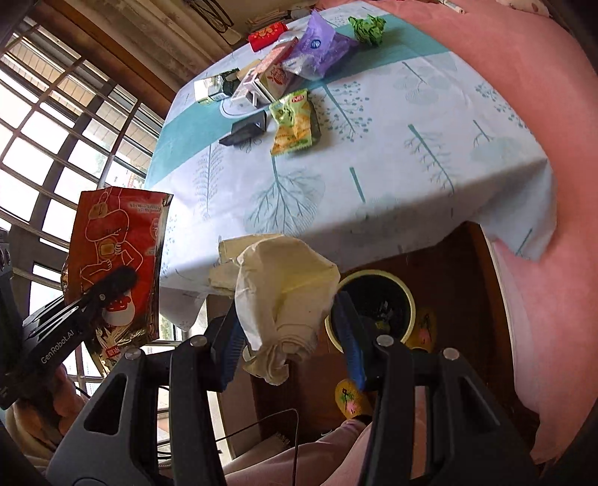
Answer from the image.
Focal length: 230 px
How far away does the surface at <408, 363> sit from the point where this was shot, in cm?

6.0cm

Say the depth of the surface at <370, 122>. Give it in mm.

228mm

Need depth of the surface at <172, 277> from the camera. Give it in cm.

30.4cm

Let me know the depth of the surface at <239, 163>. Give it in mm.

301mm

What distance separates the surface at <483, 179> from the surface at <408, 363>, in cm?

19.4cm

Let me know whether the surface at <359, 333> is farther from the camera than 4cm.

yes

